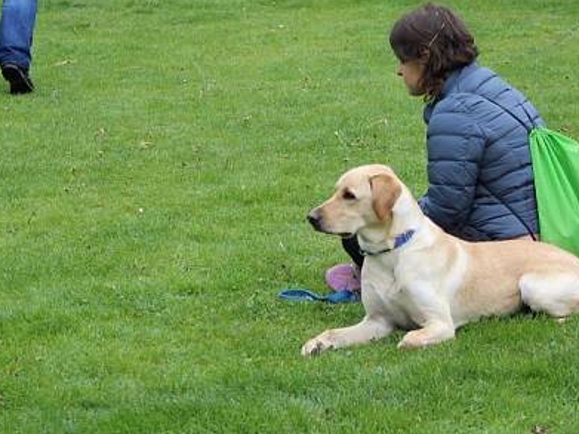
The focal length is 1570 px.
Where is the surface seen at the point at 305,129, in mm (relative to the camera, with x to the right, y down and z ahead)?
(90, -482, 8667)

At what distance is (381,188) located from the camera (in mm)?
5301

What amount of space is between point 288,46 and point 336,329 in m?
5.77

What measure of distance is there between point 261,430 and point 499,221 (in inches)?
61.3

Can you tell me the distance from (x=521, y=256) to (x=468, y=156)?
42cm

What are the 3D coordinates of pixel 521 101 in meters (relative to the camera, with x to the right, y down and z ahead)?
(0.87, -0.43, 5.89)

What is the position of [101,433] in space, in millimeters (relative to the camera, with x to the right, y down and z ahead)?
(-568, 653, 4789)

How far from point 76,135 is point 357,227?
3.82m

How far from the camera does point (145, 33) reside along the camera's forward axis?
11.9 metres

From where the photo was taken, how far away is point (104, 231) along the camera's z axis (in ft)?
23.0

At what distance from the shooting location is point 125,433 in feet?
15.7

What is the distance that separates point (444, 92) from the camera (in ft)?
19.1

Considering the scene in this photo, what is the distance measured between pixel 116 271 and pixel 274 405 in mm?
1710

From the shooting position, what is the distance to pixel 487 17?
1164 centimetres

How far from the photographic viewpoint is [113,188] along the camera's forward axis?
7.73 m

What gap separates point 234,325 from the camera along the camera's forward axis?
5743mm

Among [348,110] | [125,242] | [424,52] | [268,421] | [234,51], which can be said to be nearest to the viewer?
[268,421]

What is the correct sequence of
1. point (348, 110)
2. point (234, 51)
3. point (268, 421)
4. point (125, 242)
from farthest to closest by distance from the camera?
point (234, 51) → point (348, 110) → point (125, 242) → point (268, 421)

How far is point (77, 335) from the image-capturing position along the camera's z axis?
568 cm

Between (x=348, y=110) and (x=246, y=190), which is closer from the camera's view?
(x=246, y=190)

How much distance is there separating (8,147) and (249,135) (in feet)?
4.35

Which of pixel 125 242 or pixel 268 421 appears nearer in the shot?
pixel 268 421

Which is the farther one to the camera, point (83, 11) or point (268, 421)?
point (83, 11)
